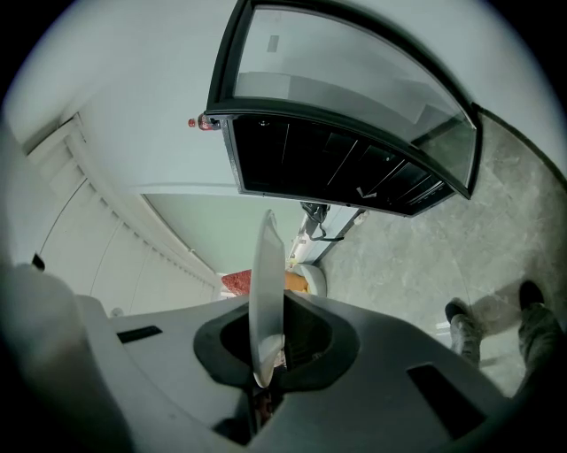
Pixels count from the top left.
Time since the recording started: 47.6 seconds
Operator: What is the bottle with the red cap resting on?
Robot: The black-framed cabinet with a glass door
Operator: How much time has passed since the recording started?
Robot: 47.6 seconds have passed since the recording started.
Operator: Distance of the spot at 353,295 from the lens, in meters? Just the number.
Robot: 1.25
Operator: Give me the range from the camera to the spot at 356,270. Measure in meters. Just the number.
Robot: 1.27
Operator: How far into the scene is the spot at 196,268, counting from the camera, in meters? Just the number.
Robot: 3.11
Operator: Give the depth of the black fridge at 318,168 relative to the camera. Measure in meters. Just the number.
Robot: 0.64
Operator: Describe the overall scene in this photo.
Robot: This is a wide, sideways view of a room with pale walls and a grey floor, seen past a gripper. A black-framed cabinet with a glass door, which looks like a small fridge, stands against the wall. A person's legs and dark shoes are visible on the floor near the edge of the view.
